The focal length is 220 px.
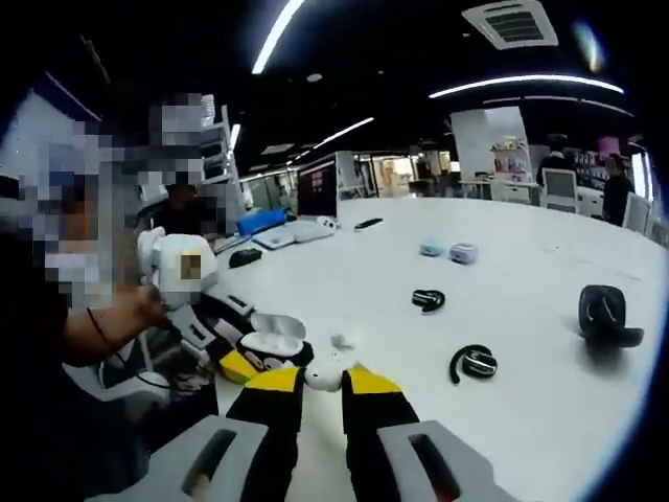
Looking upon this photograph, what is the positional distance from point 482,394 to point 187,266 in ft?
0.912

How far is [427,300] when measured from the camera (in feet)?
0.785

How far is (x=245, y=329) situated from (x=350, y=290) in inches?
6.45

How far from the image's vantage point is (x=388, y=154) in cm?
475.6

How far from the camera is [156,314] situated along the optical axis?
0.177m

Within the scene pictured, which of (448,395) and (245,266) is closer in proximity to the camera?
(448,395)

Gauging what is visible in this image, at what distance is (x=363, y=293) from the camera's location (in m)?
0.307

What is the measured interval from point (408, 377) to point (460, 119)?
5767 millimetres

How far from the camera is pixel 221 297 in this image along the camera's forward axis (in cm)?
21.9

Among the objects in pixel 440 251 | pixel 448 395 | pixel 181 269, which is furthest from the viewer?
pixel 440 251

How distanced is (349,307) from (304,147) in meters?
5.577

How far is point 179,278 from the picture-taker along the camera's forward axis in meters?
0.178

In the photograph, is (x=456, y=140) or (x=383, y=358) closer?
(x=383, y=358)

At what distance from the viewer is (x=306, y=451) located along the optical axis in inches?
4.36

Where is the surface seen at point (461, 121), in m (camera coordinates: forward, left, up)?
(3.602, -3.136, 3.319)

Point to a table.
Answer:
(523,314)

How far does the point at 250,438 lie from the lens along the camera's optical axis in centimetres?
4.6

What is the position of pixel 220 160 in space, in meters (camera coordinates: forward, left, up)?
(2.740, 1.576, 1.545)
